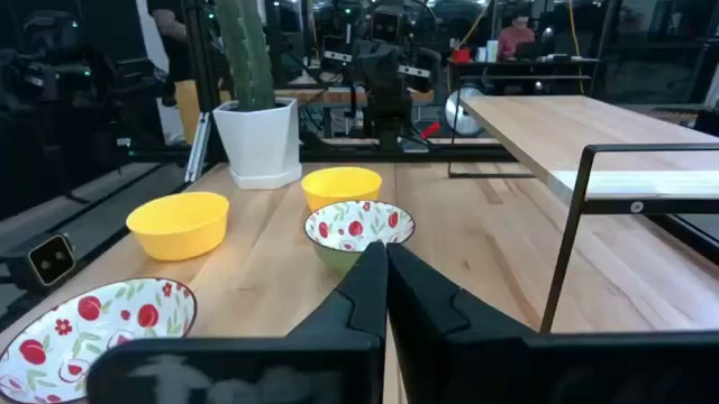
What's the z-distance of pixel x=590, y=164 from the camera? Maybe 8.5 in.
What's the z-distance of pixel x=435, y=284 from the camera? Maybe 3.0 in.
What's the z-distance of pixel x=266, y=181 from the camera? Maybe 24.9 in.
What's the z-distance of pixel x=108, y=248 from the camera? Maybe 18.4 in.
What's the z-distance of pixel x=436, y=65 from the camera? Maybe 21.2 in.
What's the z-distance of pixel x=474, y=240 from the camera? Maybe 18.3 in.
